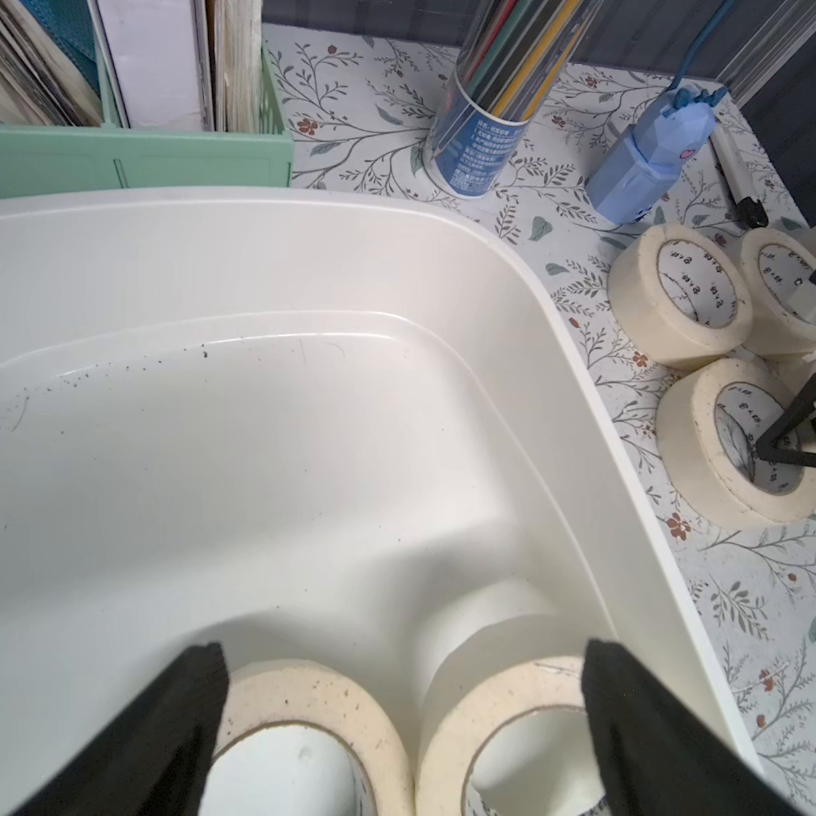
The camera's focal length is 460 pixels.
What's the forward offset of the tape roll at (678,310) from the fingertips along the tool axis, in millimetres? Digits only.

288

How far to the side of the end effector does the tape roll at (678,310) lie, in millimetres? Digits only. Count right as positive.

219

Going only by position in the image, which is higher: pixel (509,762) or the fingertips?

the fingertips

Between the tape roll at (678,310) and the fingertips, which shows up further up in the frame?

the tape roll at (678,310)

